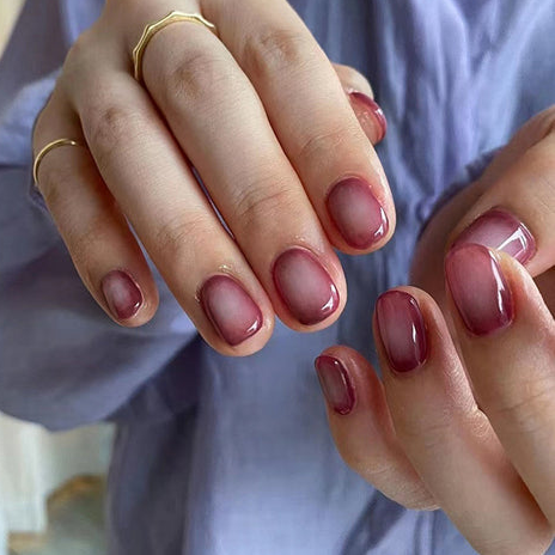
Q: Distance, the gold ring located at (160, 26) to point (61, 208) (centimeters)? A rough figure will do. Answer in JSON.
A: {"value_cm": 4}
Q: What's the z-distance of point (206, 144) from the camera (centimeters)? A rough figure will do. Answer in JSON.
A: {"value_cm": 21}
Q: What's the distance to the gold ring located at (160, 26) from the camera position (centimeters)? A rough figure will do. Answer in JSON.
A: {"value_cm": 22}
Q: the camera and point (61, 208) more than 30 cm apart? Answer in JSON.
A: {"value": false}
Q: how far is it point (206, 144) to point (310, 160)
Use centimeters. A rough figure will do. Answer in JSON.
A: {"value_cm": 2}
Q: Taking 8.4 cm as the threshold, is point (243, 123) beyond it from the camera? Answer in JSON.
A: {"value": true}
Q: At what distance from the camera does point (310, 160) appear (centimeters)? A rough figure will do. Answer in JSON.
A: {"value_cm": 20}
